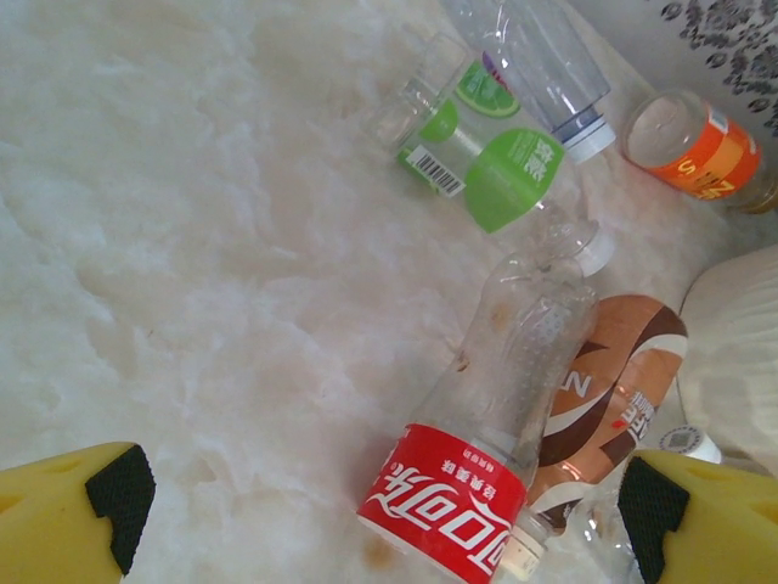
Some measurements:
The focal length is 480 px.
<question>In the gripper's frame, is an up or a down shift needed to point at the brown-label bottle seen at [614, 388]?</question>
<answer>down</answer>
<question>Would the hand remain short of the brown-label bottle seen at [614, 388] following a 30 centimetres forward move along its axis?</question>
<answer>nope</answer>
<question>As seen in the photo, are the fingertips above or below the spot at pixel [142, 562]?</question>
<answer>above</answer>
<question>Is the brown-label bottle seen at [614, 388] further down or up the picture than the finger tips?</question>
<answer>up</answer>
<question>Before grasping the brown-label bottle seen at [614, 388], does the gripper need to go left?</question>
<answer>nope</answer>
